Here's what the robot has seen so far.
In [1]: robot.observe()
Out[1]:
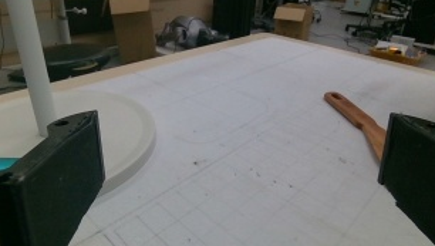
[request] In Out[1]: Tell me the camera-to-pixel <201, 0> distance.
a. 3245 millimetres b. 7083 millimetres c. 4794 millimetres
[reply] a
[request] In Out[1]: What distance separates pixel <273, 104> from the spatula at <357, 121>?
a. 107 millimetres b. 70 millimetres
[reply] a
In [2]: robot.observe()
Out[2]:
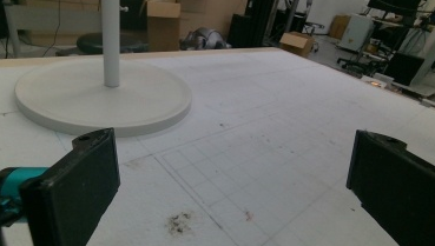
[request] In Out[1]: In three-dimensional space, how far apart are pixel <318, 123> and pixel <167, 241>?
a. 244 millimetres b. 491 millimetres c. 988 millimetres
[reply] a
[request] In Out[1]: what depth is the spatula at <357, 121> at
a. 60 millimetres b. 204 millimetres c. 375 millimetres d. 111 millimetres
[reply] c
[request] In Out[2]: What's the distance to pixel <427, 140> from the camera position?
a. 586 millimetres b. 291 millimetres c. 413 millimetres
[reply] c
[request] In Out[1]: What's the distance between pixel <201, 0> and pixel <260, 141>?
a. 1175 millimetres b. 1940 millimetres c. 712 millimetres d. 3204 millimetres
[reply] d
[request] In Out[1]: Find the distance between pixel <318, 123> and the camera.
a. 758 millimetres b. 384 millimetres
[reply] b
